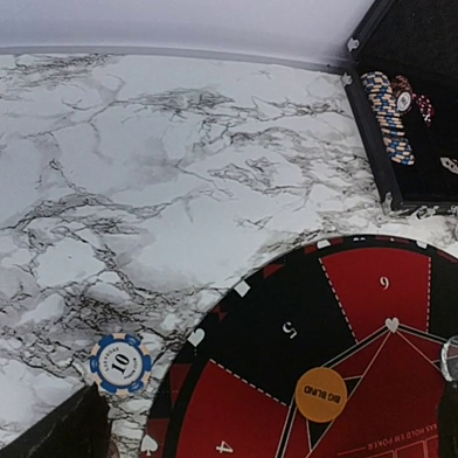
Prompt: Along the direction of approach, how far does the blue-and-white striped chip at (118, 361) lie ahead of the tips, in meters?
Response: 0.101 m

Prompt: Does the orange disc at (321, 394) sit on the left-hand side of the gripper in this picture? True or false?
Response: false

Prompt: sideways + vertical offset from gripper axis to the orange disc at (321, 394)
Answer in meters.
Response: 0.044 m to the right and 0.186 m down

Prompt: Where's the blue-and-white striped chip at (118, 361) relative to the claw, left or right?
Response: left

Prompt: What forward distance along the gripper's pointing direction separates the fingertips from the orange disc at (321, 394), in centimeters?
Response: 15.1 cm

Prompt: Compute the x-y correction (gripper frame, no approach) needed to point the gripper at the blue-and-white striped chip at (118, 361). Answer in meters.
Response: 0.096 m to the left and 0.096 m down

